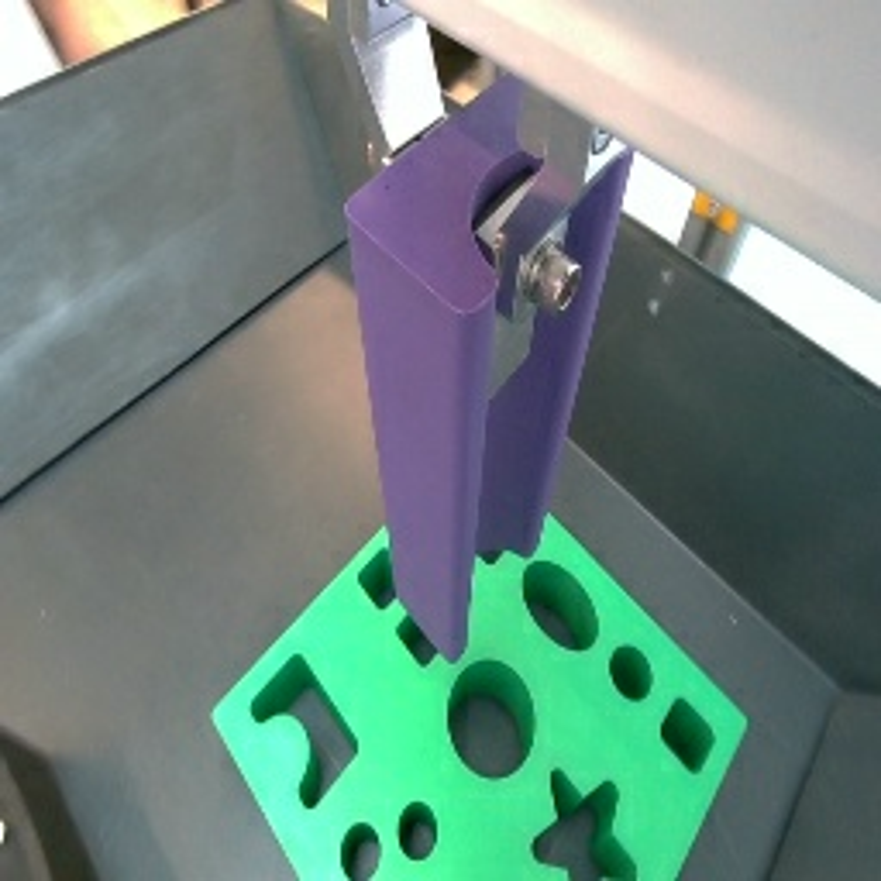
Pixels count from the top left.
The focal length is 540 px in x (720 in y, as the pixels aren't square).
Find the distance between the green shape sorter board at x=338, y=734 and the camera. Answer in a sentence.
It's 0.355 m away.
